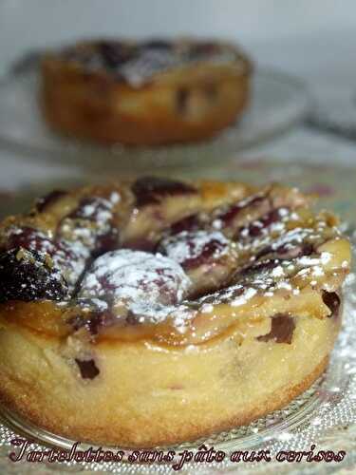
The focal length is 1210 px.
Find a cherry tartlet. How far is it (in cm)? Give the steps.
Location: (143, 90)
Opposite edges: (41, 94), (248, 86)
Size in pixels = √((248 − 41)² + (94 − 86)²) = 207 px
Physical size ≈ 9.7 cm
Depth = focal length × physical size ÷ size in pixels = 1210 × 9.7 ÷ 207 = 56.7 cm
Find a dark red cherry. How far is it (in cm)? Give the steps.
Location: (158, 189)
Opposite edges: (133, 192), (195, 188)
Size in pixels = √((195 − 133)² + (192 − 188)²) = 62 px
Physical size ≈ 2.1 cm
Depth = focal length × physical size ÷ size in pixels = 1210 × 2.1 ÷ 62 = 41.0 cm
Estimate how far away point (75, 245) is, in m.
0.389
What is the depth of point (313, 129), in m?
0.605
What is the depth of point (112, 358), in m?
0.347
